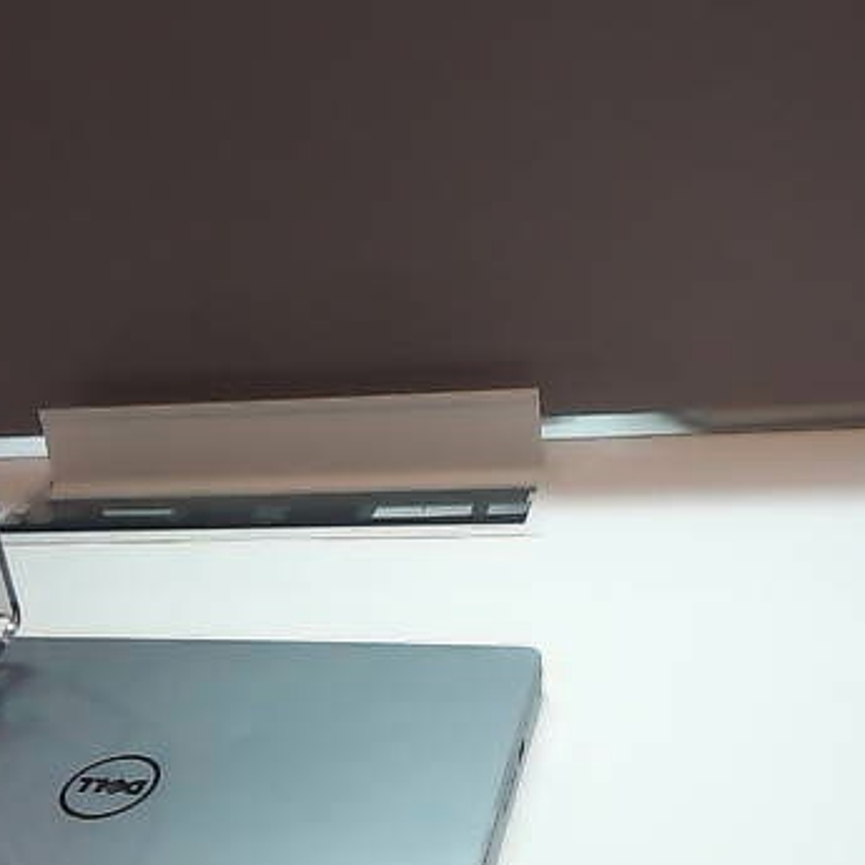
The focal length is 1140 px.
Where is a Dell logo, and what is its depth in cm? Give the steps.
Pixel: (109, 788)
Opposite edges: (59, 803), (158, 770)
Span in pixels = √((158 − 59)² + (803 − 770)²) = 104 px
Physical span ≈ 4.0 cm
Depth = focal length × physical span / span in pixels = 1140 × 4.0 / 104 = 43.8 cm
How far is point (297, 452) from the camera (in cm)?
80.3
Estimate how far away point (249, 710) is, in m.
0.507
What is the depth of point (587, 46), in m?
0.662
